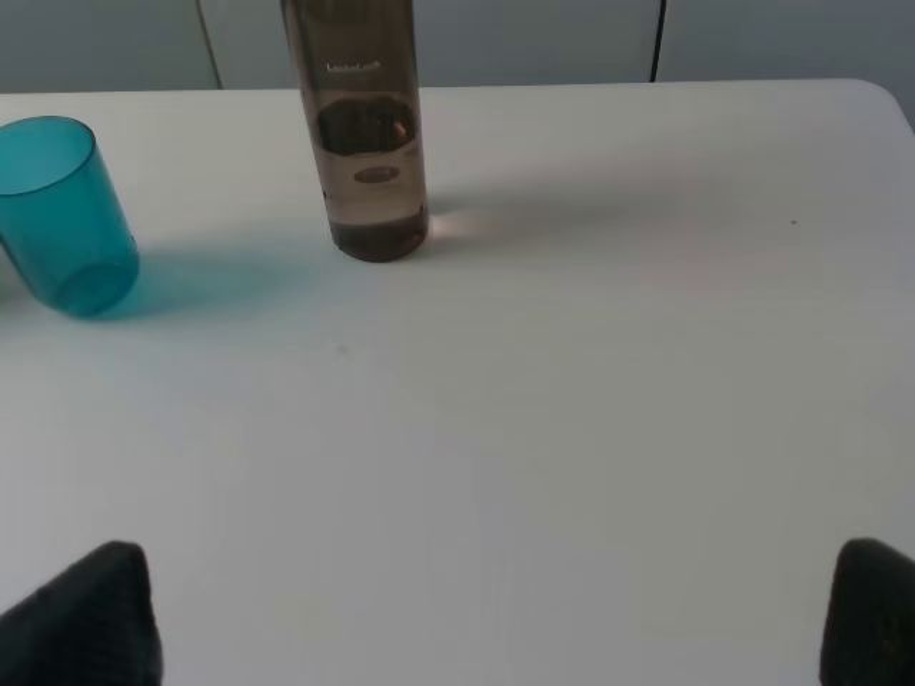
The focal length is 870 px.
In the direction the gripper is pointing, how far off is the bottle, in cm? Tell me briefly.
Still 37.4 cm.

sideways move needed to align with the bottle, in cm? Answer in a sentence.
I'd say 4.6 cm left.

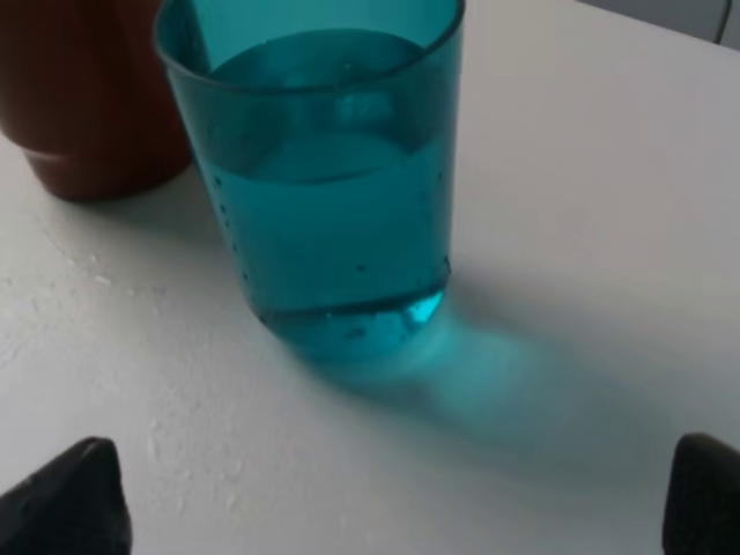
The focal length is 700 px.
In the direction the gripper is pointing, how far off is the red cup at (x=81, y=103), in cm? Tell me briefly.
Still 14.7 cm.

sideways move needed to align with the red cup at (x=81, y=103), in cm? Answer in a sentence.
I'd say 9.6 cm left.

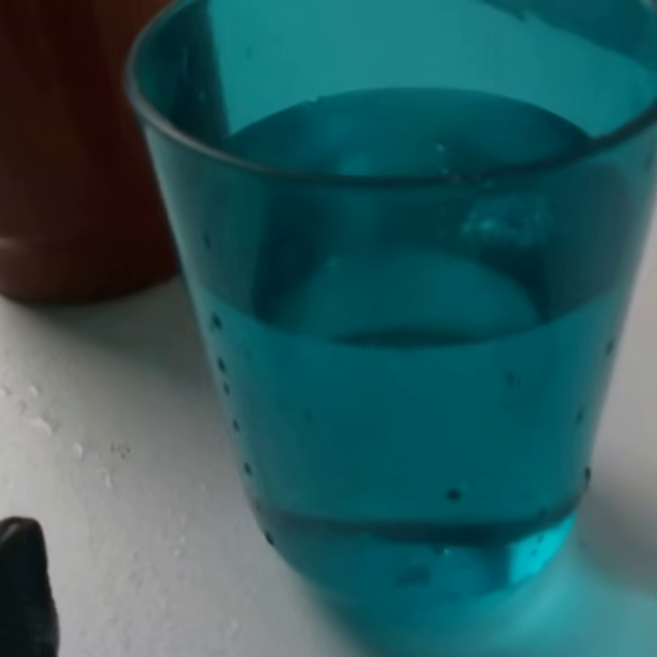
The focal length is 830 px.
In the direction the gripper is pointing, how far off is the red cup at (x=34, y=151), in cm? Tell me briefly.
Still 9.5 cm.

sideways move needed to align with the red cup at (x=34, y=151), in cm? Answer in a sentence.
I'd say 7.0 cm left.

